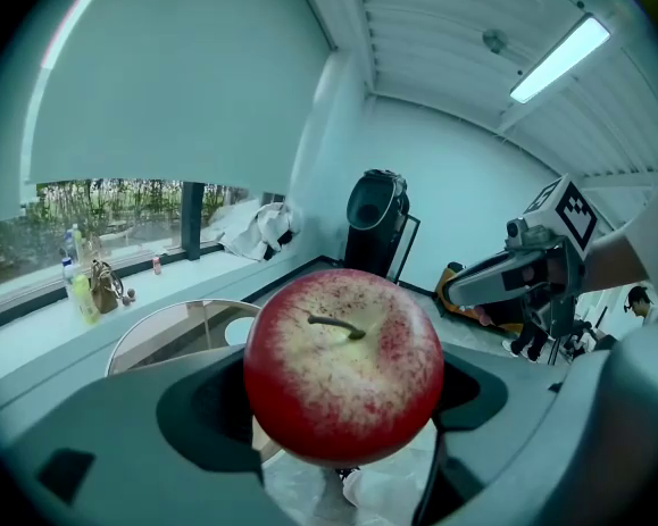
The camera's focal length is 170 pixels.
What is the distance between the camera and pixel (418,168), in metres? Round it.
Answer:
About 2.26 metres
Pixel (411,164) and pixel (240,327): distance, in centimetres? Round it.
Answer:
About 294 centimetres
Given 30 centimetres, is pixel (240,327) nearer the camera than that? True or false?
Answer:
False
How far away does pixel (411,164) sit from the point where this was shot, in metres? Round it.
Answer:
About 2.28 metres
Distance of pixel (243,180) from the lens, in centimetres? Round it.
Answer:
About 118 centimetres
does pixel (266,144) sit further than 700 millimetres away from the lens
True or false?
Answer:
True
